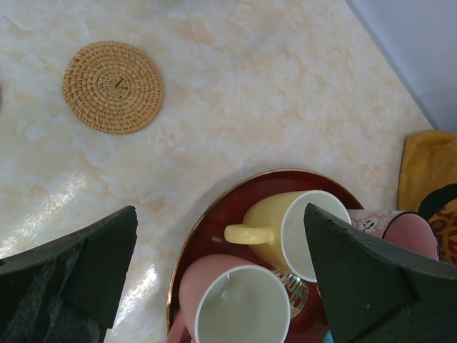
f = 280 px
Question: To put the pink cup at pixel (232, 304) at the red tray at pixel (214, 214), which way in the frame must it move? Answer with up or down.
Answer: up

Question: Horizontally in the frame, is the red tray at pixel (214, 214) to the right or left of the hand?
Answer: left

